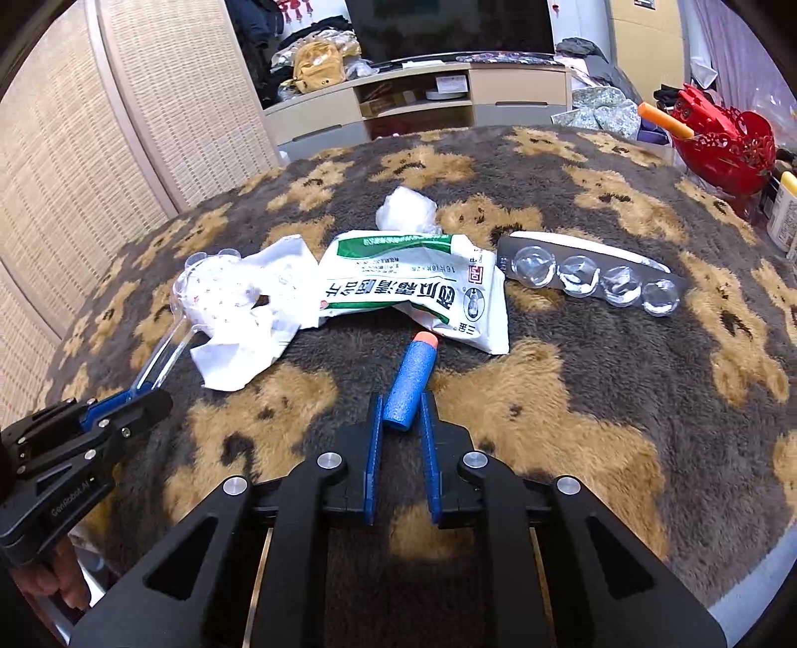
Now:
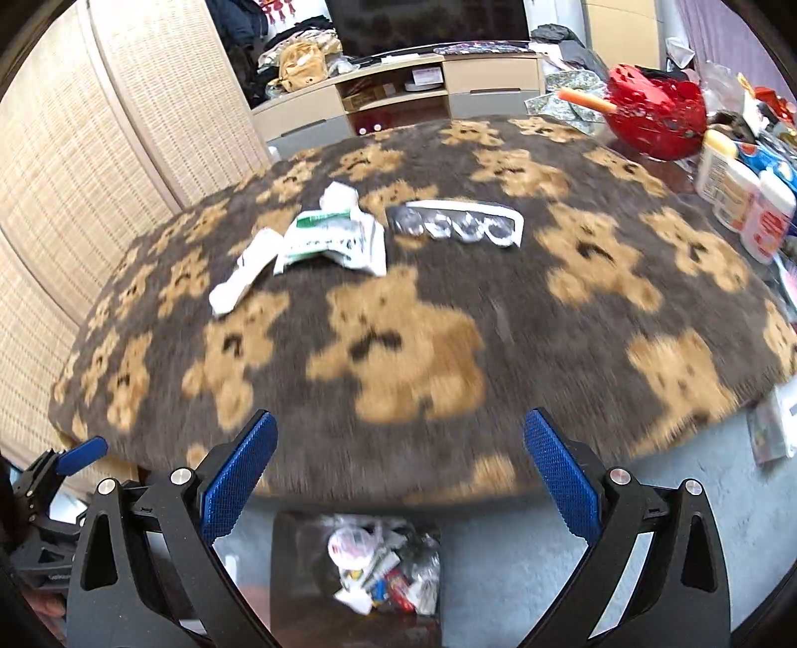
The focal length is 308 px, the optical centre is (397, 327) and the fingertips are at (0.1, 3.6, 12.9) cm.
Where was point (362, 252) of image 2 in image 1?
[469, 313]
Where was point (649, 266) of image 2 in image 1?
[775, 342]
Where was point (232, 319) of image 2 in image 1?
[235, 405]
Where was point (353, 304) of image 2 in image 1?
[464, 411]
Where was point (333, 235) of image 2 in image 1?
[414, 276]
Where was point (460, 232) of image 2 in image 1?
[605, 288]
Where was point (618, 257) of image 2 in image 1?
[753, 331]
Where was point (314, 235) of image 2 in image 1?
[376, 271]
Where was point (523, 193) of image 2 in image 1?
[645, 232]
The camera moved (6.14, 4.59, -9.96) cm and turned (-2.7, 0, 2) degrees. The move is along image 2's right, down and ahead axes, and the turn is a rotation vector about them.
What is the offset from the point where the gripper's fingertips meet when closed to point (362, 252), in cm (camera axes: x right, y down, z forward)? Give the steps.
Same point in image 1: (469, 313)
Lens distortion: small
With the camera's turn undone = (469, 313) rotated by (2.7, 0, -2) degrees = (468, 296)
Parallax in x = 468 − 362 = 106 px
Pixels from centre = 468 − 397 = 71 px
Depth = (focal length × move right − pixels from centre × move ahead) ÷ parallax = (308 × 6.14 − 71 × (-9.96)) ÷ 106 = (1891.12 − (-707.16)) ÷ 106 = 2598.28 ÷ 106 = 24.5 cm
Right of the camera ≈ -2.9 cm
Down from the camera ≈ -6.1 cm
From the fingertips = (right, down, depth) − fingertips = (-2.9, -6.1, 24.5) − (0.1, 3.6, 12.9) = (-3.0, -9.7, 11.6) cm
Between the fingers? no
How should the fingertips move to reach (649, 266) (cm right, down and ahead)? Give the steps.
Same point in image 1: (775, 342)
Lens distortion: too large to triangulate
Depth ≈ 18.0 cm
Right of the camera ≈ 20.1 cm
Down from the camera ≈ -4.8 cm
From the fingertips = (right, down, depth) − fingertips = (20.1, -4.8, 18.0) − (0.1, 3.6, 12.9) = (20.0, -8.4, 5.1) cm
Between the fingers? no
